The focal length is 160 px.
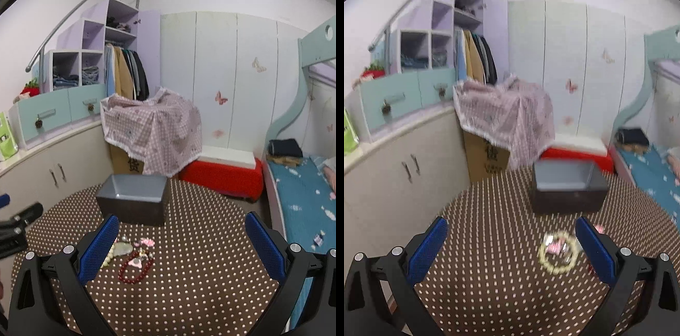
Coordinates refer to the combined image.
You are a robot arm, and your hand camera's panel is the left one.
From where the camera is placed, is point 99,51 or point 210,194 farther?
point 99,51

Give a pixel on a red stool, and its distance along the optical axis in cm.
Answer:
(222, 176), 133.3 cm

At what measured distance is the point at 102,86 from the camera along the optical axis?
1.078 metres

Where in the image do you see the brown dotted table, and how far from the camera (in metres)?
(196, 271), 0.219 metres

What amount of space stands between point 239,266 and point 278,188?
883mm

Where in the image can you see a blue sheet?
[325, 219]

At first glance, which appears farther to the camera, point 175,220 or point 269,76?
point 269,76

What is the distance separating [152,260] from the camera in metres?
0.241

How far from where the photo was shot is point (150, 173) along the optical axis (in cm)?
95.8

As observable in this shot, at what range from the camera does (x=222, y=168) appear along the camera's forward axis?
130.2 cm

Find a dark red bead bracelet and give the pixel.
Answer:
(135, 270)

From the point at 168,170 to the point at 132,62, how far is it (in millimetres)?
1071

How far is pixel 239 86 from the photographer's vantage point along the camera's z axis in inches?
48.77

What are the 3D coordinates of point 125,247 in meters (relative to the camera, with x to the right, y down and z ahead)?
(-0.081, 0.144, 0.258)

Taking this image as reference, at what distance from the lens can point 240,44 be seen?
1.028 metres

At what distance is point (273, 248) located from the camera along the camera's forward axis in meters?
0.062

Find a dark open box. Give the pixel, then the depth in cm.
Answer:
(134, 203), 29.1 cm

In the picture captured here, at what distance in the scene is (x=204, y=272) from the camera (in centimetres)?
21.6

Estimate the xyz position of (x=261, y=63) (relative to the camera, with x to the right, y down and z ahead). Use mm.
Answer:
(832, -972, 1039)

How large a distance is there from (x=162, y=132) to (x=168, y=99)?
0.540m

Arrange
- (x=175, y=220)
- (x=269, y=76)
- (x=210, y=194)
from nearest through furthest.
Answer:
(x=175, y=220) < (x=210, y=194) < (x=269, y=76)

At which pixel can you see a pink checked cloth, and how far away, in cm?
(155,129), 91.9 cm

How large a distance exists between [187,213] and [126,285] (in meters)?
0.204
